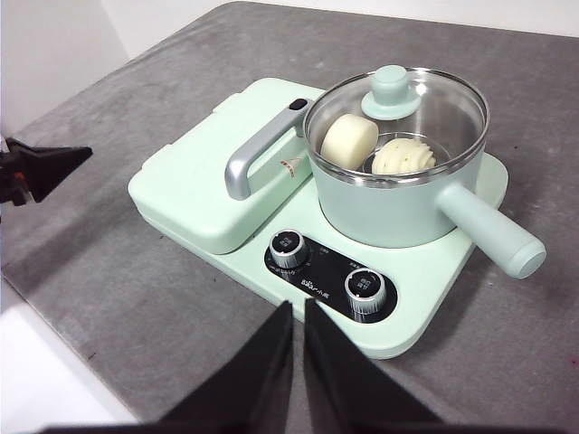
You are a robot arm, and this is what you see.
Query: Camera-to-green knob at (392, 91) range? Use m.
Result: Close to 0.33 meters.
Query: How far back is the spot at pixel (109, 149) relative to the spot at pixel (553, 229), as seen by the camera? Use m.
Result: 0.26 meters.
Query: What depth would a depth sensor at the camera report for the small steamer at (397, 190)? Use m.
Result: I'd estimate 0.32 meters.
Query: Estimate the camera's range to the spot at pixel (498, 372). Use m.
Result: It's about 0.34 meters away.
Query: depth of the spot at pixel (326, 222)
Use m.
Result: The depth is 0.41 meters.
